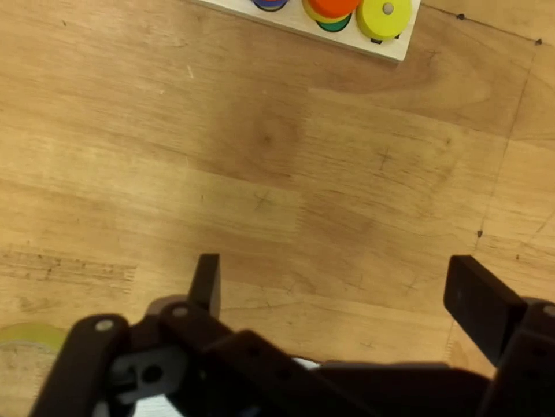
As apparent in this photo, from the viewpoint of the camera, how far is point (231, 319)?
32.5cm

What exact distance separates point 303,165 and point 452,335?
7.71 inches

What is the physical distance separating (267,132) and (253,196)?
0.155 feet

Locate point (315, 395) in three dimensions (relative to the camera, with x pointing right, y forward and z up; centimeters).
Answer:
(0.7, 7.7, -3.4)

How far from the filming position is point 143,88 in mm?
282

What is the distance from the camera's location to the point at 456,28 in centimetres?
32.0

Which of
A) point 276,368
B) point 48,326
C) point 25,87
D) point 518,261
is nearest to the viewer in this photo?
point 276,368

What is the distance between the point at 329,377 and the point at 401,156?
26.2 cm

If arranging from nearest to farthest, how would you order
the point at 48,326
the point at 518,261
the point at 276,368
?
the point at 276,368
the point at 48,326
the point at 518,261

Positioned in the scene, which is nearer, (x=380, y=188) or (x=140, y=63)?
(x=140, y=63)

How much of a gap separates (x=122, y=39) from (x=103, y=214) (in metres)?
0.118

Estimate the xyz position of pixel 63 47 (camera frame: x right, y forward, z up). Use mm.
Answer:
(-138, 268, 104)

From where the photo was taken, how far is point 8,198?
277 millimetres

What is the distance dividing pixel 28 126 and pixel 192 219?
0.124 metres

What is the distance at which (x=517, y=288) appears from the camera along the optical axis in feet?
1.220

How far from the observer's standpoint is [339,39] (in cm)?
29.3

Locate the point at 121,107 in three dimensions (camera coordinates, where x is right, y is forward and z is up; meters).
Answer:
(-0.106, 0.282, 0.068)

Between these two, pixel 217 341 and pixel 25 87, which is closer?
pixel 217 341

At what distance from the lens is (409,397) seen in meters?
0.088

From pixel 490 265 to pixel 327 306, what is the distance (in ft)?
0.468

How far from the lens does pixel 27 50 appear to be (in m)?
0.264

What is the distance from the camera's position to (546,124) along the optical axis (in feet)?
1.149

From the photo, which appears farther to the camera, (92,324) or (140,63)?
(140,63)
